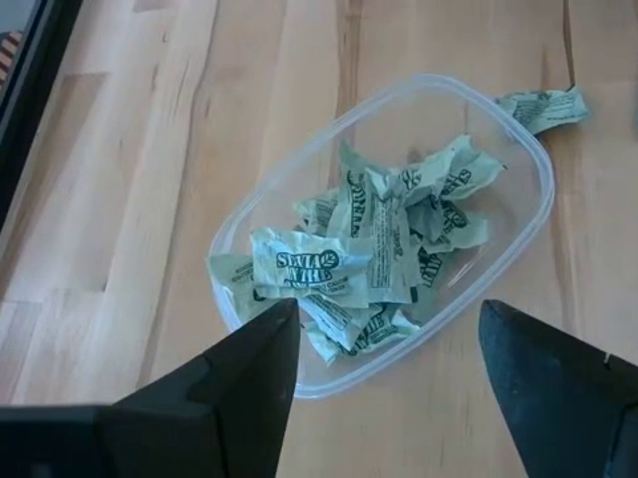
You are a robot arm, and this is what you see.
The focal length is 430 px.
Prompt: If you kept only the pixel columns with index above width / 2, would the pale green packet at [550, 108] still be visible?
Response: yes

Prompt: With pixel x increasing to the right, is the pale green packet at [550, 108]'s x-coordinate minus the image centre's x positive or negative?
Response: positive

